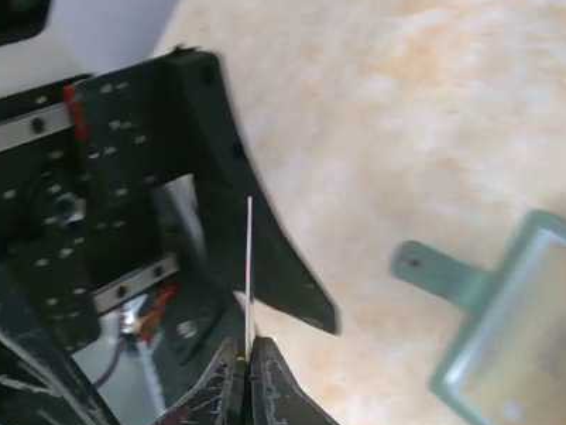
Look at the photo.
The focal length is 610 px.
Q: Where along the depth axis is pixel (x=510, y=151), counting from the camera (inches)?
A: 12.6in
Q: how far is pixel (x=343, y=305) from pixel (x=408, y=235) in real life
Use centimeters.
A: 6.2cm
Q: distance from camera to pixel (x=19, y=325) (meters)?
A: 0.181m
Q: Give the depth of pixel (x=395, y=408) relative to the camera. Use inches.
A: 13.1in
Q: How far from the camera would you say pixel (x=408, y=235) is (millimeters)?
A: 356mm
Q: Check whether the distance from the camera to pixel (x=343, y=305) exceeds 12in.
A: yes
